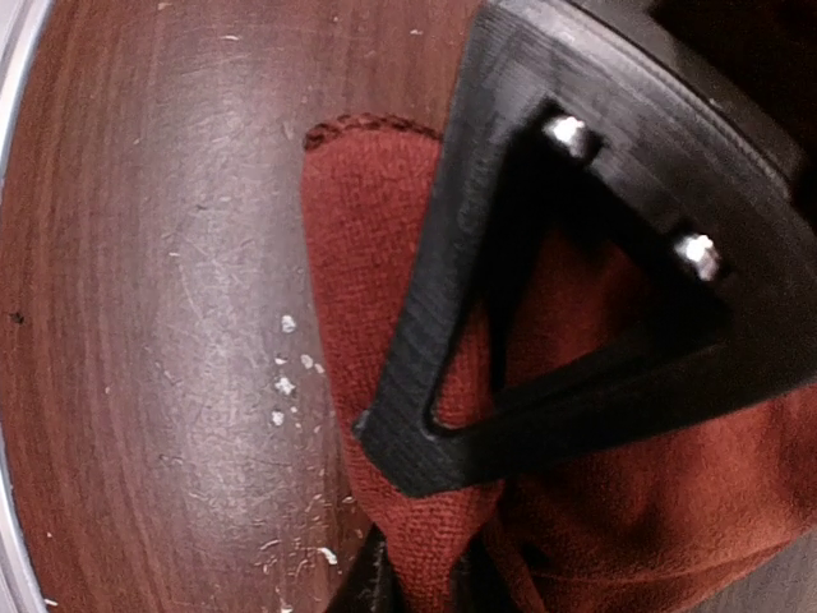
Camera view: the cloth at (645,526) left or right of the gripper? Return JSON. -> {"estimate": "right"}
